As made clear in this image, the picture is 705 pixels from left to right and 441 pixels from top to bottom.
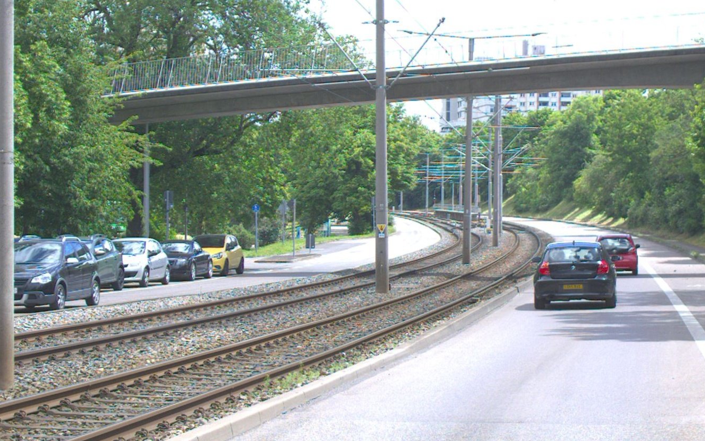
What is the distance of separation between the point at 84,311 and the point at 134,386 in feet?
45.9

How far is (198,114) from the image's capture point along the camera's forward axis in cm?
6958

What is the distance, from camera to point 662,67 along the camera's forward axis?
64020 mm

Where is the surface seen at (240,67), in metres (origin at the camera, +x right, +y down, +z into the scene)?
(-4.89, -6.65, 79.35)

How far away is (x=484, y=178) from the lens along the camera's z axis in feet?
256

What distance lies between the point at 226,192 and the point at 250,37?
7148 millimetres

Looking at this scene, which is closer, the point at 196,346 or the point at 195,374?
the point at 195,374

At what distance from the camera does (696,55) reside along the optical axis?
62242 millimetres

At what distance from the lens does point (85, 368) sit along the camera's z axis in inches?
860

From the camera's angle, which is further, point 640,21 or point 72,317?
point 640,21

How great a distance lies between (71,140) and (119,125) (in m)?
3.13

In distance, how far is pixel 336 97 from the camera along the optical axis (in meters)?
67.2

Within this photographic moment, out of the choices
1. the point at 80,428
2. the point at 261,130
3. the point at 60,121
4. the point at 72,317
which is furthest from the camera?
the point at 261,130

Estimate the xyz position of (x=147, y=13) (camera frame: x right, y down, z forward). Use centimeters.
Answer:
(-824, -826, 7310)

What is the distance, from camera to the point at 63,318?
3165cm

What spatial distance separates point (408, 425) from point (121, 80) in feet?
163

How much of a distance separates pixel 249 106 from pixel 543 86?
11408 mm

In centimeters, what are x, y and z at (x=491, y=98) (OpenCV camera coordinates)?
(599, -521, 7825)

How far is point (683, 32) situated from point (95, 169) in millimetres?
22647

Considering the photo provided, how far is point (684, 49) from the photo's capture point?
62318mm

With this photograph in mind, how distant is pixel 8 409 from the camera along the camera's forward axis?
15781mm

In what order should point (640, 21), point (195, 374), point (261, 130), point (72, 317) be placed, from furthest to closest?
point (261, 130)
point (640, 21)
point (72, 317)
point (195, 374)

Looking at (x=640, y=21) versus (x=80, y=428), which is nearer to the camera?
(x=80, y=428)
